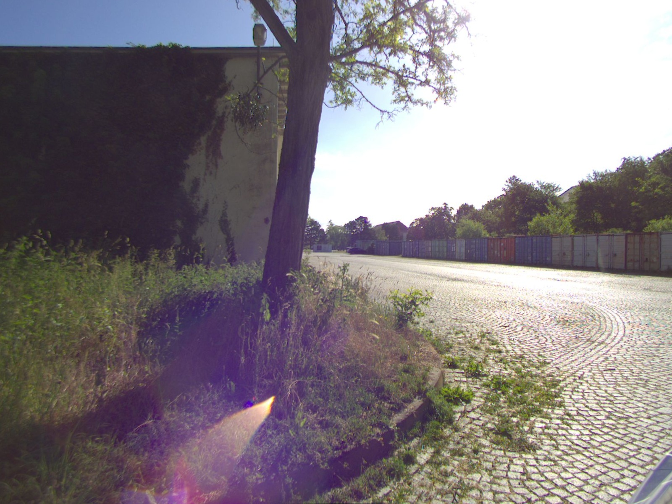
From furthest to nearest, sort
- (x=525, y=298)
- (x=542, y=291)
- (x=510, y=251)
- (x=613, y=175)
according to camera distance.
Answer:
1. (x=613, y=175)
2. (x=510, y=251)
3. (x=542, y=291)
4. (x=525, y=298)

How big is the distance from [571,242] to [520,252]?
666 cm

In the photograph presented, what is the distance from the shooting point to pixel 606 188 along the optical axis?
5533cm

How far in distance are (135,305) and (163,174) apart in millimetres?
4837

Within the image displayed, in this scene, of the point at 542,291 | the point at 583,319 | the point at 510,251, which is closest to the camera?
the point at 583,319

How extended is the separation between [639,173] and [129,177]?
60.4 meters

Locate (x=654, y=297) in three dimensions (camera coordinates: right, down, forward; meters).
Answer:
(9.78, 1.35, 12.62)

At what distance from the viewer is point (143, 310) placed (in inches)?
200

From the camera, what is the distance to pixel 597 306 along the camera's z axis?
10891 millimetres

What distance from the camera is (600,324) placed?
324 inches

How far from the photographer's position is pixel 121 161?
8724mm

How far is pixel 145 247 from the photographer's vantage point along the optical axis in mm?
9146

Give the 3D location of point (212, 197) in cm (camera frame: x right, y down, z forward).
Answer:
(-277, -118, 940)

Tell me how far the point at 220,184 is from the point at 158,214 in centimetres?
146

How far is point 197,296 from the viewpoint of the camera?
477 cm

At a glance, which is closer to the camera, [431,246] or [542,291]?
[542,291]

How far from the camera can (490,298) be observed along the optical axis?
11.7 meters

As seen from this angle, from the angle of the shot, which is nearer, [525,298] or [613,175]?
[525,298]

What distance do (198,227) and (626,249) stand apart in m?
29.7

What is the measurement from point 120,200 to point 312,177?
558cm

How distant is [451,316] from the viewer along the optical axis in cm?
895

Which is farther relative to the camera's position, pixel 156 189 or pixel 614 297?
pixel 614 297

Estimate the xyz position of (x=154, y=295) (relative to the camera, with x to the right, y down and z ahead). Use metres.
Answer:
(-2.08, 0.48, 4.84)
